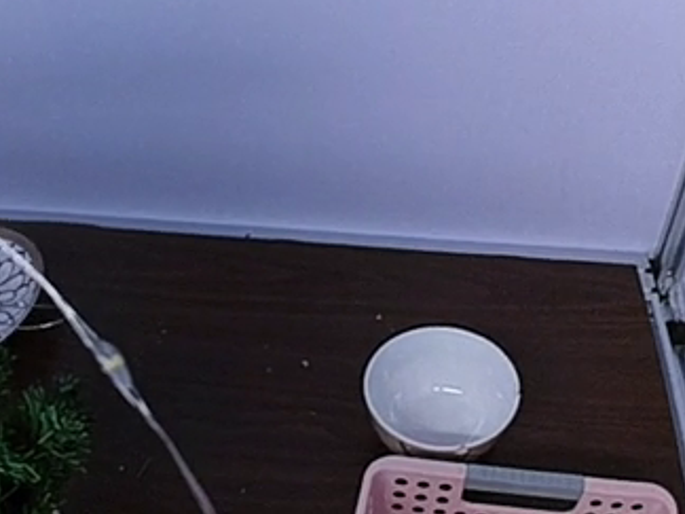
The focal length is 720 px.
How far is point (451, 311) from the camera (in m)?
0.652
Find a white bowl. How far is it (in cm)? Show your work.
Pixel: (440, 383)
Edge pixels: (364, 392), (519, 392)
Apparent size = 519 − 364 = 155 px
Real size ≈ 11.7 cm
Distance = focal length × real size / apparent size = 720 × 11.7 / 155 = 54.3 cm
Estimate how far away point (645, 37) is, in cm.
56.5
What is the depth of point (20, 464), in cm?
30.9
